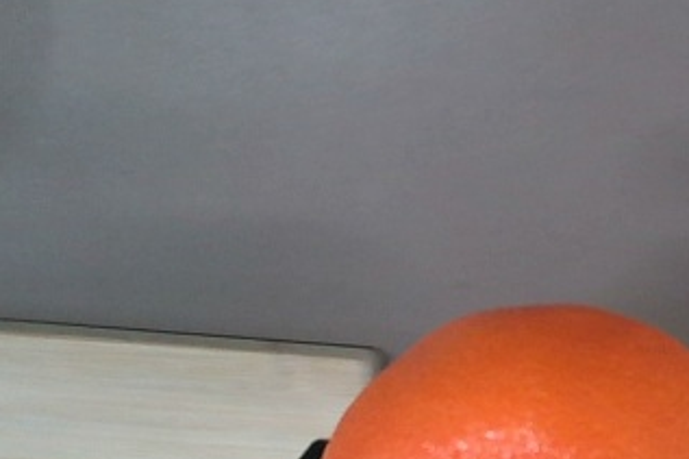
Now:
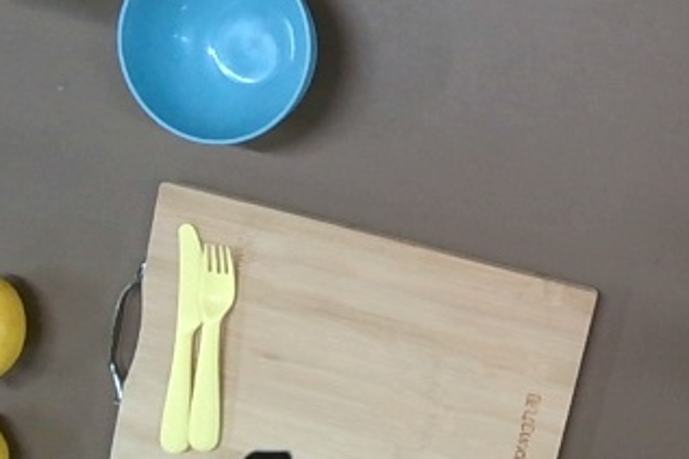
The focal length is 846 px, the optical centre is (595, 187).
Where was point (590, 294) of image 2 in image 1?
[355, 364]
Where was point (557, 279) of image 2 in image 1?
[301, 347]
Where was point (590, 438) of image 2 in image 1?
out of view
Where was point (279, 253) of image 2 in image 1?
out of view
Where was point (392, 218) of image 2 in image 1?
[17, 295]
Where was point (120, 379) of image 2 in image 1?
out of view
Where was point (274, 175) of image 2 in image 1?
out of view
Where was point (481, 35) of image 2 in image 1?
out of view
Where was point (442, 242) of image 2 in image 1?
[106, 319]
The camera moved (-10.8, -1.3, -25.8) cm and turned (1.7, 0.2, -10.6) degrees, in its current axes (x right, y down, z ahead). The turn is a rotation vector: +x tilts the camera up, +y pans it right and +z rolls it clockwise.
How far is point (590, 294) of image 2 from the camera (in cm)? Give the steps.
Same point in image 1: (355, 364)
Lens distortion: small
With the camera's turn undone = (355, 364) rotated by (-1.7, -0.2, 10.6) degrees = (319, 343)
Disparity in x = 319 − 590 = -271 px
Pixels from centre = 319 − 595 = -276 px
Depth = (focal length × move right − pixels from centre × move ahead) ÷ disparity = (846 × (-10.8) − (-276) × (-25.8)) ÷ (-271) = (-9136.8 − 7120.8) ÷ (-271) = -16257.6 ÷ (-271) = 60.0 cm
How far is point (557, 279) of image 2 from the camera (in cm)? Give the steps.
Same point in image 1: (301, 347)
Lens distortion: small
With the camera's turn undone = (301, 347) rotated by (-1.7, -0.2, 10.6) degrees = (269, 316)
Disparity in x = 269 − 557 = -288 px
Pixels from centre = 269 − 595 = -326 px
Depth = (focal length × move right − pixels from centre × move ahead) ÷ disparity = (846 × (-10.8) − (-326) × (-25.8)) ÷ (-288) = (-9136.8 − 8410.8) ÷ (-288) = -17547.6 ÷ (-288) = 60.9 cm
